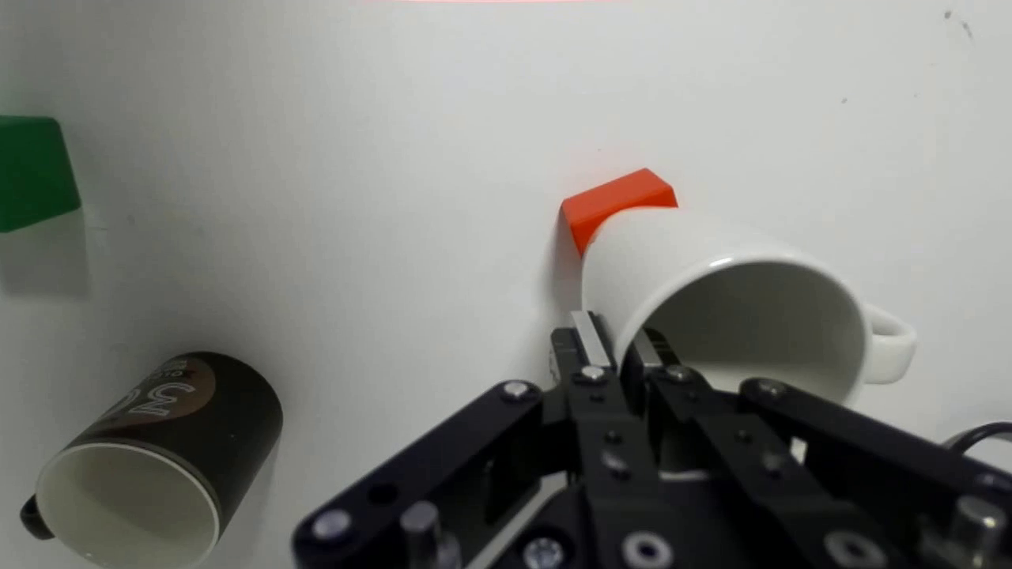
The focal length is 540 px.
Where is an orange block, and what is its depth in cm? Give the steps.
Pixel: (637, 190)
Opposite edges: (570, 229), (662, 181)
Size in pixels = sqrt((662 - 570)^2 + (229 - 181)^2) = 104 px
Physical size: about 4.8 cm
Depth = focal length * physical size / size in pixels = 540 * 4.8 / 104 = 24.9 cm
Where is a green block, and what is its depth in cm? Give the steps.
Pixel: (40, 196)
Opposite edges: (40, 117), (40, 220)
Size in pixels = 220 - 117 = 103 px
Physical size: about 5.3 cm
Depth = focal length * physical size / size in pixels = 540 * 5.3 / 103 = 27.8 cm
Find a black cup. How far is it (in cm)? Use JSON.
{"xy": [142, 487], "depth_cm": 32.3}
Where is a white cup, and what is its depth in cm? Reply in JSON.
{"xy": [757, 314], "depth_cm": 20.3}
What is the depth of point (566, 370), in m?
0.136
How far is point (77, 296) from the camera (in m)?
0.327
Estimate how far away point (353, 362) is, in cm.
34.0
